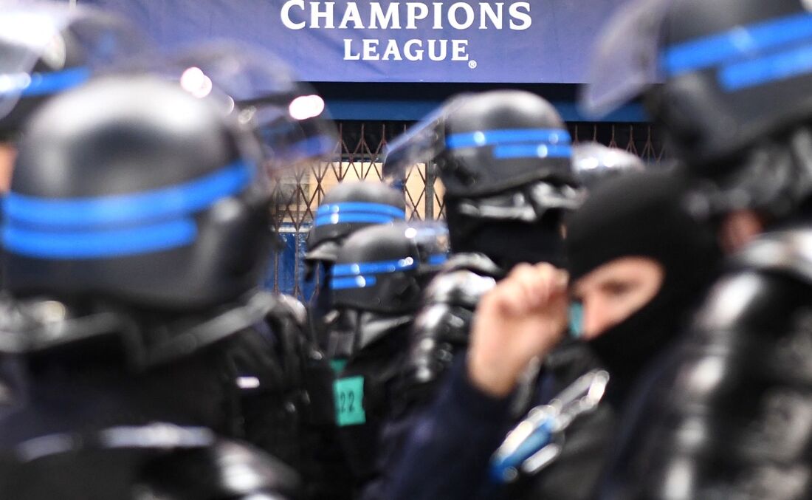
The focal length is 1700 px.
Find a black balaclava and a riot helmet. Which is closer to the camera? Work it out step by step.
Black balaclava: at (654, 238), depth ~ 244.6 cm
Riot helmet: at (497, 173), depth ~ 325.5 cm
Comparison: 244.6 < 325.5
Closer to the camera: black balaclava
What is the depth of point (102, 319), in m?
2.23
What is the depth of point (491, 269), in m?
3.16
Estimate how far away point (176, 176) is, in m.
2.26
